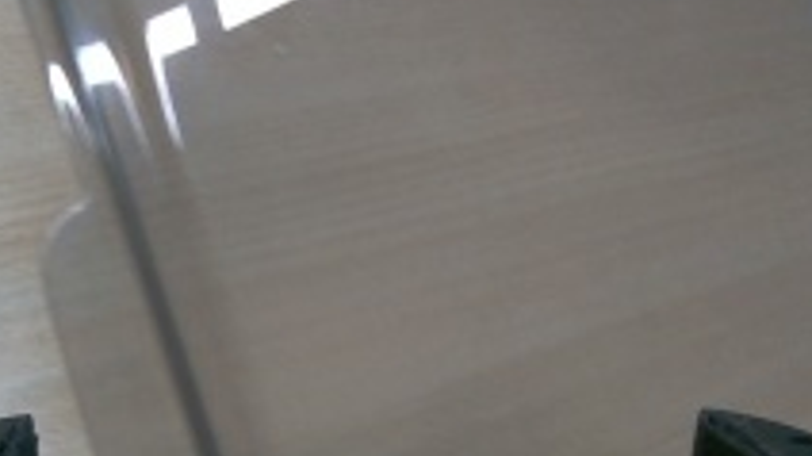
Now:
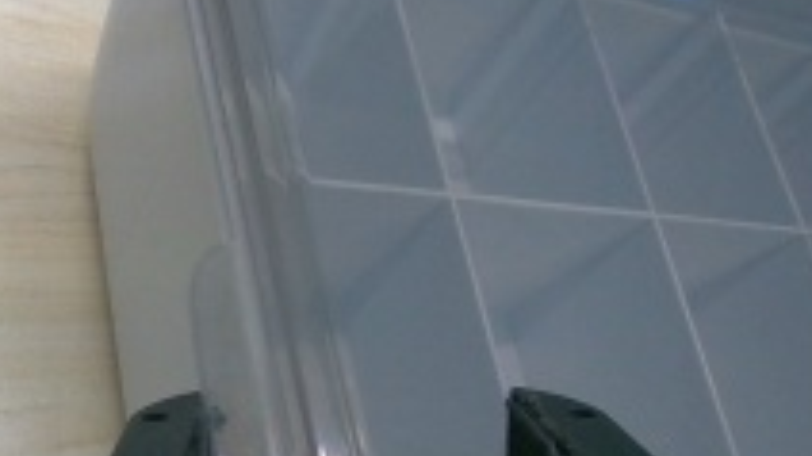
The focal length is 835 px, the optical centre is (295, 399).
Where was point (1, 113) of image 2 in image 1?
out of view
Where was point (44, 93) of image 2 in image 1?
out of view
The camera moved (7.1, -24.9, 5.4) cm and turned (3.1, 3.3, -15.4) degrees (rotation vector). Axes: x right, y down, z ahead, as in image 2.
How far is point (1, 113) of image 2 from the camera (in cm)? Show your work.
In image 1: out of view, so can't triangulate
Estimated depth ≈ 19.4 cm
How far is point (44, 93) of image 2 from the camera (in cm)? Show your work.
In image 1: out of view, so can't triangulate
Estimated depth ≈ 20.1 cm
